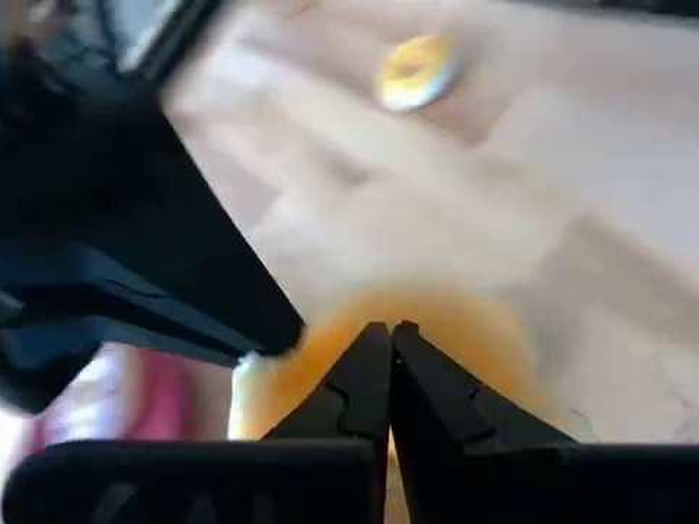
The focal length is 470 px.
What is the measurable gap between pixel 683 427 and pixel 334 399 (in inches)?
6.35

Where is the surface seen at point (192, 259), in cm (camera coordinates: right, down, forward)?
(-4.0, -0.1, 12.0)

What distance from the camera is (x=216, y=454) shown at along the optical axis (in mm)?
34

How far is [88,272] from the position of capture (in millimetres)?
112

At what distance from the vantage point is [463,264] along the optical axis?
244 mm

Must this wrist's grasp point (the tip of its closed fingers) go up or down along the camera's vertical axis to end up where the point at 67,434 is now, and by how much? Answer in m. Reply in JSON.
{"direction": "down", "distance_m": 0.106}

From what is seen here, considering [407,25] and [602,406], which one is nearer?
[602,406]

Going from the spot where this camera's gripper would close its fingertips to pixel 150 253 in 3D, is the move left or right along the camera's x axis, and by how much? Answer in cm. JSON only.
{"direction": "left", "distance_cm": 5.9}

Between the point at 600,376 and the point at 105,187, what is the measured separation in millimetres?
187

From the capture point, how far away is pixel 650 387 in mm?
176

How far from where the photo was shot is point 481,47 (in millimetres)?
292

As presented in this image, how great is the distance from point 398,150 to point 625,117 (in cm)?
12.8

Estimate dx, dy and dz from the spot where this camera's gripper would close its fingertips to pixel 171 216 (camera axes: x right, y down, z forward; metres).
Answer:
(-0.057, -0.032, 0.013)

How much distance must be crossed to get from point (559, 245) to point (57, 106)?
200mm

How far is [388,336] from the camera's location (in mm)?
96

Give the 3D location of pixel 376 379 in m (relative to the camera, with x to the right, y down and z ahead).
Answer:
(0.004, 0.019, 0.075)

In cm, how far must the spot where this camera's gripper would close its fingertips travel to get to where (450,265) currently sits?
14.6

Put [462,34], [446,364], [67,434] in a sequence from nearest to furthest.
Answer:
[446,364] < [462,34] < [67,434]

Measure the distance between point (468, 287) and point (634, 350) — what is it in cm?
7.8

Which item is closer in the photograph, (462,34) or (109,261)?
(109,261)

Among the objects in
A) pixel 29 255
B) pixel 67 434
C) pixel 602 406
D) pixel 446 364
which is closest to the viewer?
pixel 446 364

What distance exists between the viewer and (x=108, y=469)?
3.4 centimetres

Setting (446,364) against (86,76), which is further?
(86,76)

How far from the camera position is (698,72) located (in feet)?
0.685

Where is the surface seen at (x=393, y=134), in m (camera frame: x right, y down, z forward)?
(0.029, -0.084, 0.311)

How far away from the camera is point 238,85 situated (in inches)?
18.42

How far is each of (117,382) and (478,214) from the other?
271mm
